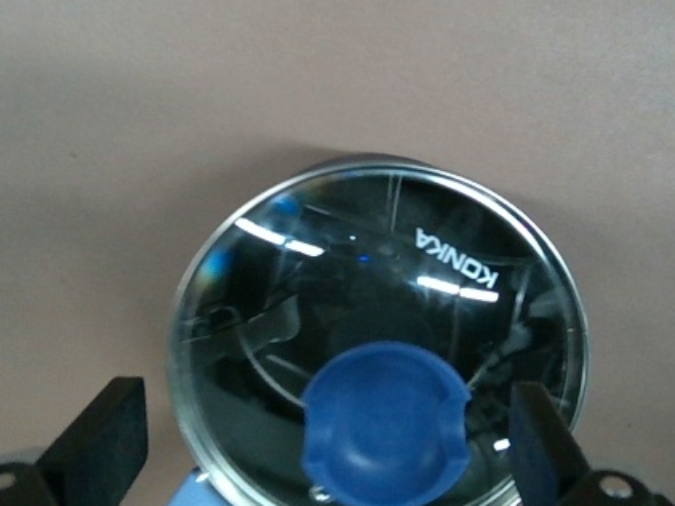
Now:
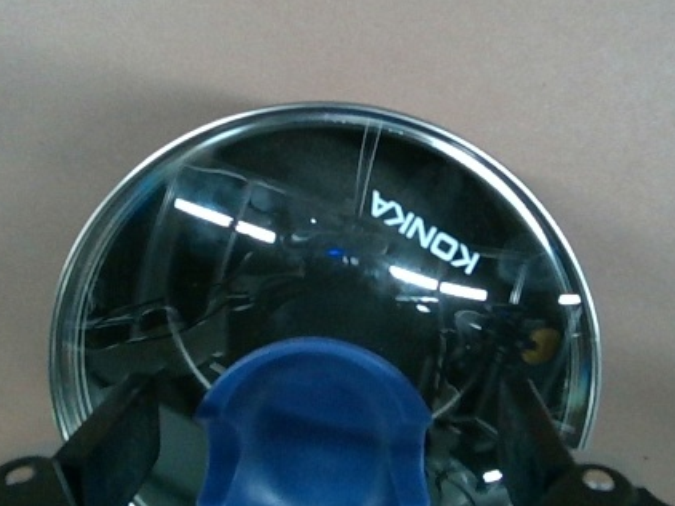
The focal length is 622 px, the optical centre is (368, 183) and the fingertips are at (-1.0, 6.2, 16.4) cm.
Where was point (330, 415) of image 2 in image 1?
[397, 395]
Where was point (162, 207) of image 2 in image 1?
[255, 239]
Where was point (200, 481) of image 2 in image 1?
[302, 446]
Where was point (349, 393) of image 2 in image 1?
[411, 379]
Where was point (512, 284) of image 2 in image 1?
[518, 288]
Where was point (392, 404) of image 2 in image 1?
[443, 387]
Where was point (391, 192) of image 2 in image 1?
[430, 229]
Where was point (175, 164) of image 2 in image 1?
[263, 208]
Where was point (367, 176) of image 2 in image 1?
[412, 217]
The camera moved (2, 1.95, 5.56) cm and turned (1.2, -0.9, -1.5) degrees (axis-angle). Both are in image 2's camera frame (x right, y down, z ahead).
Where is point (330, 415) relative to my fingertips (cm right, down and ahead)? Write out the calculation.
Match in image 1: (397, 395)
Lens distortion: small
Corrected for the turn = (397, 395) rotated by (-1.2, 0.9, 1.5) degrees = (401, 411)
Disparity in x = 401 − 330 = 71 px
Pixels from centre = 401 − 368 = 33 px
Depth = (focal length × move right − pixels from centre × move ahead) ÷ disparity = (622 × 2 − 33 × 5.56) ÷ 71 = (1244 − 183.48) ÷ 71 = 1060.52 ÷ 71 = 14.9 cm
Right of the camera = (x − centre x) × depth ÷ focal length = (330 − 368) × 14.9 ÷ 622 = -0.9 cm
Down from the camera = (y − centre y) × depth ÷ focal length = (415 − 183) × 14.9 ÷ 622 = 5.6 cm
Offset = (right, down, depth) − fingertips = (-0.9, 5.6, 14.9) − (-1.0, 6.2, 16.4) = (0.1, -0.6, -1.5) cm
Between the fingers? yes
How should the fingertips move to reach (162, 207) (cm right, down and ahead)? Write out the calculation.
Match in image 1: (255, 239)
Lens distortion: small
Corrected for the turn = (255, 239) rotated by (-1.2, 0.9, 1.5) degrees = (263, 249)
Disparity in x = 263 − 162 = 101 px
Pixels from centre = 263 − 368 = -105 px
Depth = (focal length × move right − pixels from centre × move ahead) ÷ disparity = (622 × 2 − (-105) × 5.56) ÷ 101 = (1244 − (-583.8)) ÷ 101 = 1827.8 ÷ 101 = 18.1 cm
Right of the camera = (x − centre x) × depth ÷ focal length = (162 − 368) × 18.1 ÷ 622 = -6.0 cm
Down from the camera = (y − centre y) × depth ÷ focal length = (207 − 183) × 18.1 ÷ 622 = 0.7 cm
Offset = (right, down, depth) − fingertips = (-6.0, 0.7, 18.1) − (-1.0, 6.2, 16.4) = (-5.0, -5.5, 1.7) cm
Between the fingers? no
